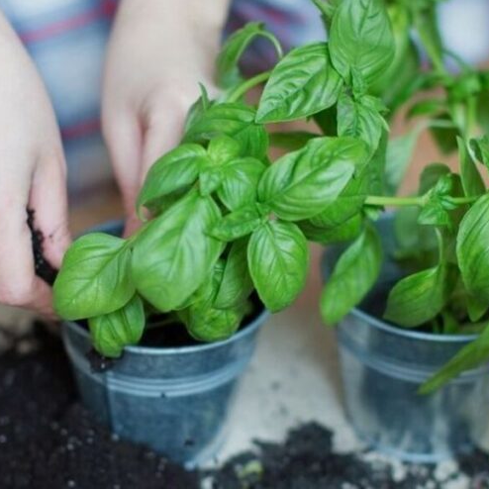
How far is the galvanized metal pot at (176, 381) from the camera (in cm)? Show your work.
Opposite edges: (61, 323), (264, 323)
Physical span ≈ 16.4 cm
Span in the image = 264 - 61 = 203 px
Focal length ≈ 1220 px
Depth = focal length * physical span / span in the image = 1220 * 16.4 / 203 = 98.6 cm
